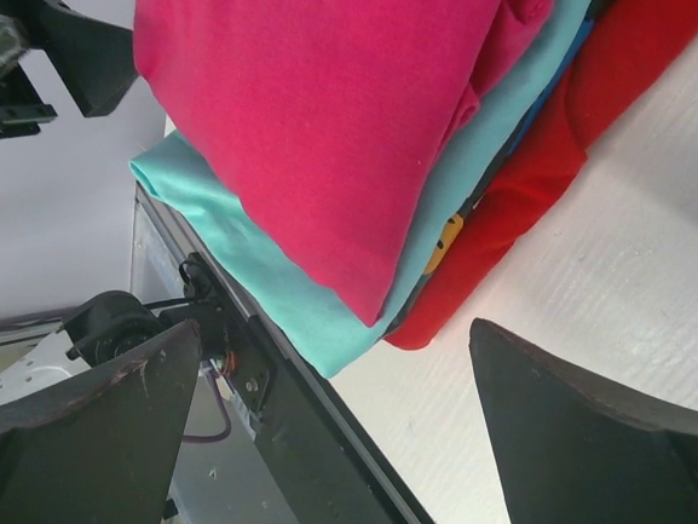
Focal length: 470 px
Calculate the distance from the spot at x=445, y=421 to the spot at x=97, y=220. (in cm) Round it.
62 centimetres
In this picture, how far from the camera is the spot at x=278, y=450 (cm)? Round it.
46 centimetres
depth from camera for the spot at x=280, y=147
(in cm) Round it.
19 centimetres
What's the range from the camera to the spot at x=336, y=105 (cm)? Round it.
17 centimetres
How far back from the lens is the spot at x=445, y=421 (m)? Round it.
0.30 metres
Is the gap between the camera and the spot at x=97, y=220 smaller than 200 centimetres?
yes
